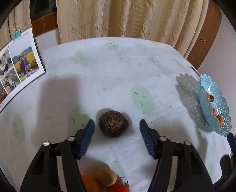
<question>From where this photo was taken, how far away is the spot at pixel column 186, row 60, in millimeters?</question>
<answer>~341 mm.</answer>
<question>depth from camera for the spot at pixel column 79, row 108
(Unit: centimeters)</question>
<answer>~14.4 cm.</answer>
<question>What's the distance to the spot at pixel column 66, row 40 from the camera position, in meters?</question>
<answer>~0.382 m.</answer>
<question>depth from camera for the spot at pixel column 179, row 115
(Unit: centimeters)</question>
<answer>~15.8 cm.</answer>
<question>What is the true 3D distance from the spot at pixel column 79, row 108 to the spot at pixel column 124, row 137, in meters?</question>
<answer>~0.087 m.</answer>
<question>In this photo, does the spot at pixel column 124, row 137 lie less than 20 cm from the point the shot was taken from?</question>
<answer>Yes.</answer>
